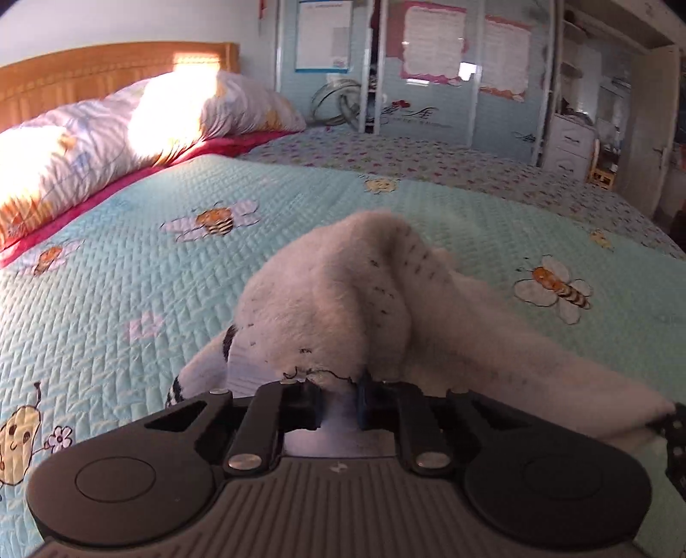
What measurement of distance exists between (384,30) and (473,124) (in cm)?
93.4

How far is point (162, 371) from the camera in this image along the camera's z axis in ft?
0.85

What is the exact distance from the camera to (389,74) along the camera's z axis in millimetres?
1864

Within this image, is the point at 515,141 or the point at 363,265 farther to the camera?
the point at 515,141

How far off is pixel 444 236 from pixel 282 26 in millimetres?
2389

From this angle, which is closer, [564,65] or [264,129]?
[264,129]

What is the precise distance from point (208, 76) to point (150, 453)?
1.14 meters

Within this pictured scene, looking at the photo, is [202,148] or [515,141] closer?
[202,148]

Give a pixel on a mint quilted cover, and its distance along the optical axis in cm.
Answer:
(128, 275), 38.0 cm

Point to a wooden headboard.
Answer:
[85, 73]

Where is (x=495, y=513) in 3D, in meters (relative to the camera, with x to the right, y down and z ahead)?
(0.030, 0.042, 0.044)

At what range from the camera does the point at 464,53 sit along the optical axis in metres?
1.62

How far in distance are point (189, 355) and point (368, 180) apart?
1.947ft

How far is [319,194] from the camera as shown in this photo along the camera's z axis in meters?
0.64

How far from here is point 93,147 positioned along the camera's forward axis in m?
0.48

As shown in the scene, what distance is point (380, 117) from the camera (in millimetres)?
2072

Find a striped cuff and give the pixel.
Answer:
[178, 388]

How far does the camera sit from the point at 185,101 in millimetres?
709

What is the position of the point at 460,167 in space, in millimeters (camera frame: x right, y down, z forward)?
(411, -413, 963)

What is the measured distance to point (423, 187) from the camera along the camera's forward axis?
718 millimetres

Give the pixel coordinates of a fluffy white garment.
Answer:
[334,301]
